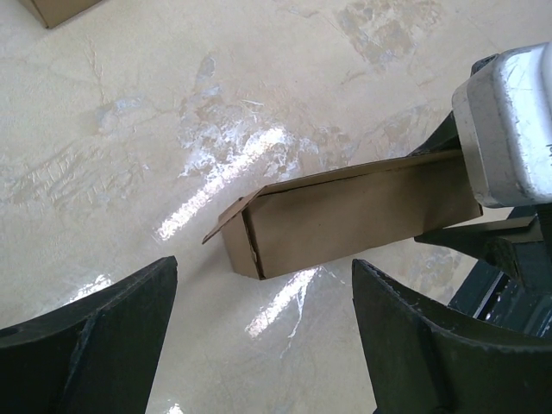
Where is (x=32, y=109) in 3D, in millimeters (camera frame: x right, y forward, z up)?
(-197, 262, 79)

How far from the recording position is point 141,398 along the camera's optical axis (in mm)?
110

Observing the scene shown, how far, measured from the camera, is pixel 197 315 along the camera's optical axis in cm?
27.1

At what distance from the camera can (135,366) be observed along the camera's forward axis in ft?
0.345

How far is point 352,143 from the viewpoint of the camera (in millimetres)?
337

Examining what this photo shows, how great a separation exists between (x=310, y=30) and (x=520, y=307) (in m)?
0.368

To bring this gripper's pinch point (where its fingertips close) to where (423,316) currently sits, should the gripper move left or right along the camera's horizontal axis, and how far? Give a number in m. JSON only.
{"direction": "right", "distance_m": 0.043}

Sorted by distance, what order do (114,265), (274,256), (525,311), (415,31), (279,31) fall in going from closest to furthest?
(274,256)
(114,265)
(279,31)
(525,311)
(415,31)

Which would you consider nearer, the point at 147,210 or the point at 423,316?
the point at 423,316

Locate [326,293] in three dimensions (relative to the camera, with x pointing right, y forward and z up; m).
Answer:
(0.041, 0.304, -0.076)

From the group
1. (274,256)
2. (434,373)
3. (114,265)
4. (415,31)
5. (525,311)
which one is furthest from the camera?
(415,31)

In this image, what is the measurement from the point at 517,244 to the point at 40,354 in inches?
6.61

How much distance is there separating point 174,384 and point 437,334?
0.246 metres

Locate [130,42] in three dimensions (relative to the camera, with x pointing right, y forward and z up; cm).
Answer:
(-13.2, 29.2, 14.7)

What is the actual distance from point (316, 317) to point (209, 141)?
0.183m

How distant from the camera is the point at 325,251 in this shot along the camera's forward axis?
0.210 m

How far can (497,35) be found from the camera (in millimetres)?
421

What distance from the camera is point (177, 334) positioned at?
0.868 ft

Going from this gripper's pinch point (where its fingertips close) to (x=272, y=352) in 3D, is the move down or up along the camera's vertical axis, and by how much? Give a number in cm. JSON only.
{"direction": "down", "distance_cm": 9.6}

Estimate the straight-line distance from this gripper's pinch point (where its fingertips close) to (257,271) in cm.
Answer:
5.2

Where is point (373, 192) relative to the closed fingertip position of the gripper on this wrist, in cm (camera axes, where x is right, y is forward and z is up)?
(6.8, 7.0, 3.5)

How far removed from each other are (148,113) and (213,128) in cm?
5.6

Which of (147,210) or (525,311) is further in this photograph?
(525,311)

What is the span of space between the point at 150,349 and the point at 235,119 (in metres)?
0.231

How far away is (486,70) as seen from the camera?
0.123 meters

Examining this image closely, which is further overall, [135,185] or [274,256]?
[135,185]

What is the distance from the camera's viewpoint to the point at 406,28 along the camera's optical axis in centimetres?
38.2
